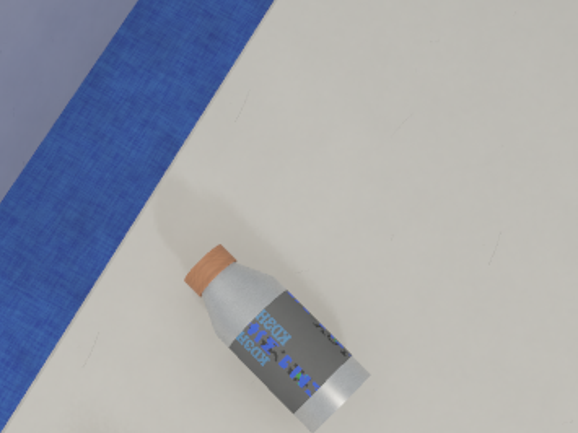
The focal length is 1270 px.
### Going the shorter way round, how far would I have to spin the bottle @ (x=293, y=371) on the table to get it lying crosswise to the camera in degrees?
45

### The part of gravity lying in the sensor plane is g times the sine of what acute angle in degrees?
19

